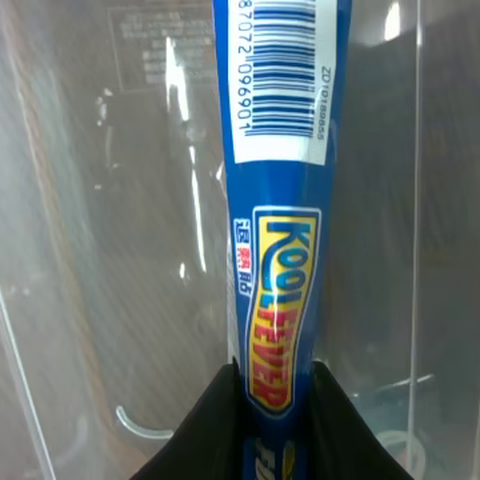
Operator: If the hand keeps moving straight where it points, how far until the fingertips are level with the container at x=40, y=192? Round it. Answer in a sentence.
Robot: Along where the gripper points, the separation between its tips and the container at x=40, y=192 is 9 centimeters.
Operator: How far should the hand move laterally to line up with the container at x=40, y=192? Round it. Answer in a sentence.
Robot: With respect to the gripper tips, the lateral displacement of the container at x=40, y=192 is 9 centimeters to the left.
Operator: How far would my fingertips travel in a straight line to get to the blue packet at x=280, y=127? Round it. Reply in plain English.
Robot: Straight-line range from the fingertips to the blue packet at x=280, y=127: 6 centimeters.
